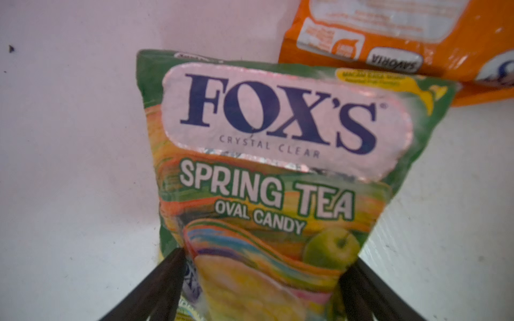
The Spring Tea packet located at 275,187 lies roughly 0.053 m from the fingertips.
